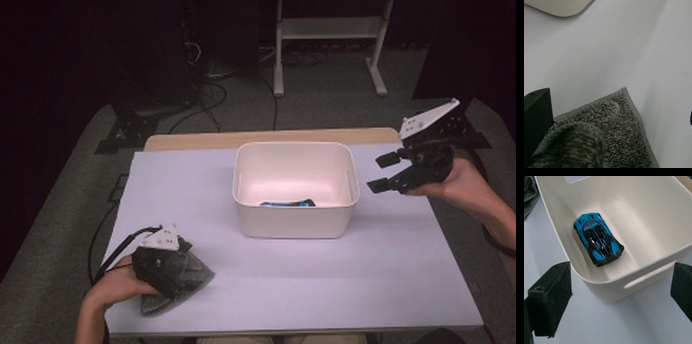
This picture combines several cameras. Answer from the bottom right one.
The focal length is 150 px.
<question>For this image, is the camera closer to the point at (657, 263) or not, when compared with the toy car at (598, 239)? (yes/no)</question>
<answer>Yes</answer>
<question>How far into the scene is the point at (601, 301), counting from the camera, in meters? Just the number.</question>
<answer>0.286</answer>
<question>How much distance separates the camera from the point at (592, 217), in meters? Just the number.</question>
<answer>0.353</answer>
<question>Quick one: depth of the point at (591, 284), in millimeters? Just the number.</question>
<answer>165</answer>
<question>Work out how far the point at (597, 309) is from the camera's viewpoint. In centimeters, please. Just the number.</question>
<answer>28.8</answer>
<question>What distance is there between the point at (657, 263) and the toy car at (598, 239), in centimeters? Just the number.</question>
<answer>15.7</answer>
